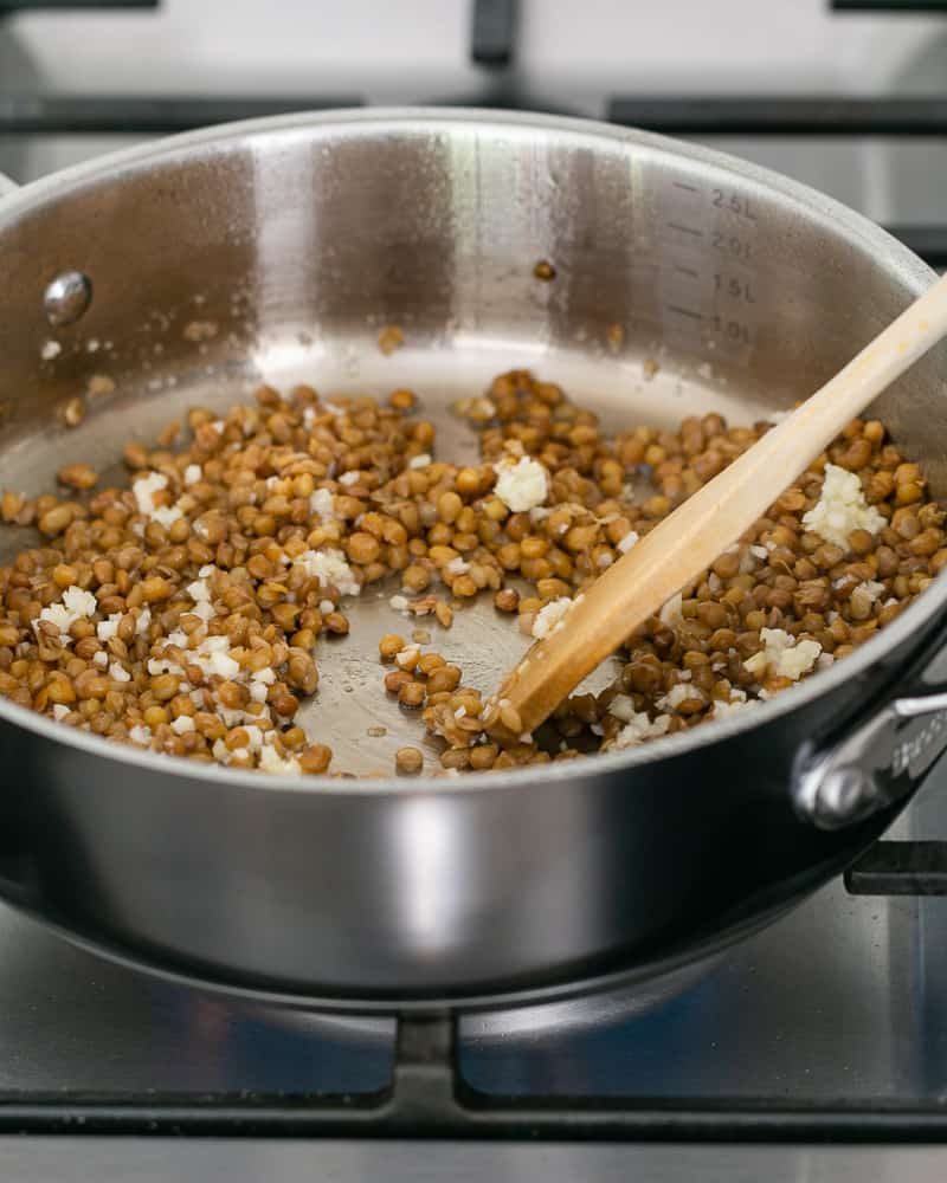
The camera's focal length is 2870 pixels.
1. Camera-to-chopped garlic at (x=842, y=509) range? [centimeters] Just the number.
74.0
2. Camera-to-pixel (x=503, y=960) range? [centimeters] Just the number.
59.4
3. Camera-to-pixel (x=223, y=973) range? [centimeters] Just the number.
60.3
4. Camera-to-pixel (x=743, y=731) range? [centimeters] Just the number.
56.7
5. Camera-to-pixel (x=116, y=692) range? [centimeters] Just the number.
69.5
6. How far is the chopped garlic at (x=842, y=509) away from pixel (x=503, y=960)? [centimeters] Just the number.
19.7
